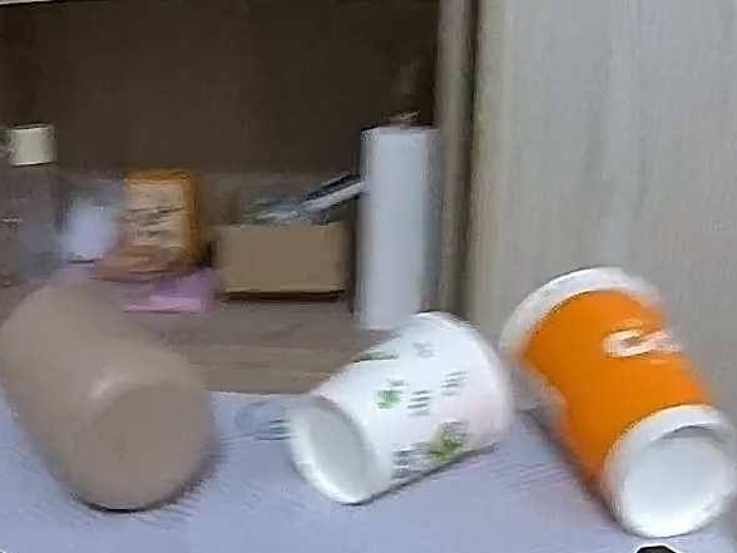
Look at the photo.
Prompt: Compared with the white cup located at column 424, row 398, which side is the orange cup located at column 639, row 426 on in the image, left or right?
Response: right

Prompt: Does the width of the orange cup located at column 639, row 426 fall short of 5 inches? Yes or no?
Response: yes

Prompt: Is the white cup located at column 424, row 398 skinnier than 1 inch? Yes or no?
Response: no

